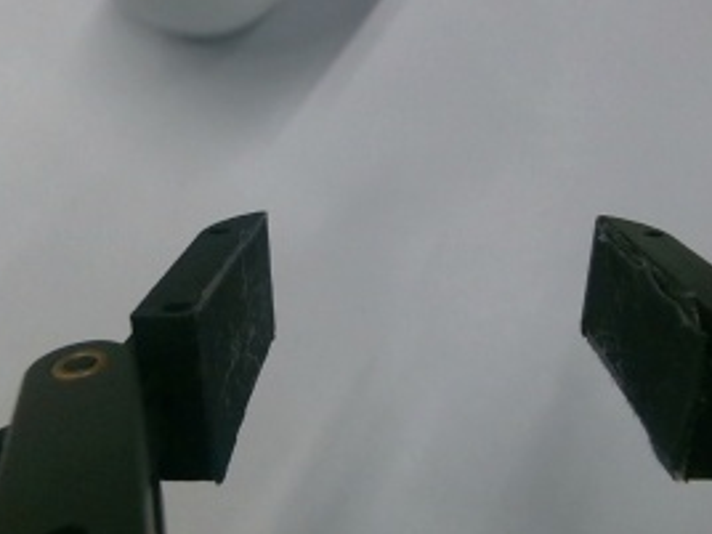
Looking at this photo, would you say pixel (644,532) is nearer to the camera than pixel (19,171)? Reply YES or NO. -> YES
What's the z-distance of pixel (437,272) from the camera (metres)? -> Pixel (437,272) sits about 0.195 m away.
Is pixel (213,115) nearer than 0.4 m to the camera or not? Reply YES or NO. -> YES
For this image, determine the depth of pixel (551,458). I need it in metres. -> Roughly 0.175 m.
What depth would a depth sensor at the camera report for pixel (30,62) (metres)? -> 0.226 m or so.
